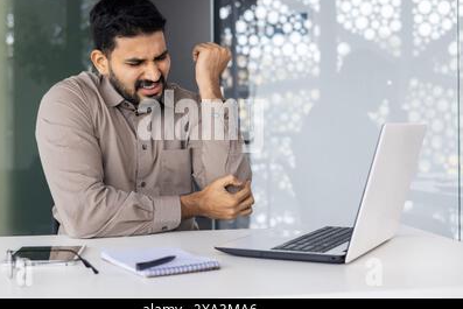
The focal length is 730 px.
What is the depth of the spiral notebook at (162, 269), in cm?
149.1
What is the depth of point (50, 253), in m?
1.579
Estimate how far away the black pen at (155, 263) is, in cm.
144.1
